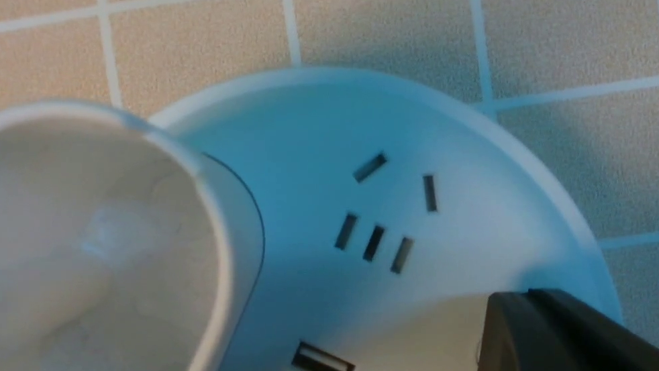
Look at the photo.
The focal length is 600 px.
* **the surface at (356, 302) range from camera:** 127 millimetres.
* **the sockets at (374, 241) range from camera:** 127 millimetres.
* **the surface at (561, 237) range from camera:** 129 millimetres.
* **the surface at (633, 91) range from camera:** 160 millimetres.
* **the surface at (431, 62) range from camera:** 158 millimetres.
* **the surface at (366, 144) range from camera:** 127 millimetres.
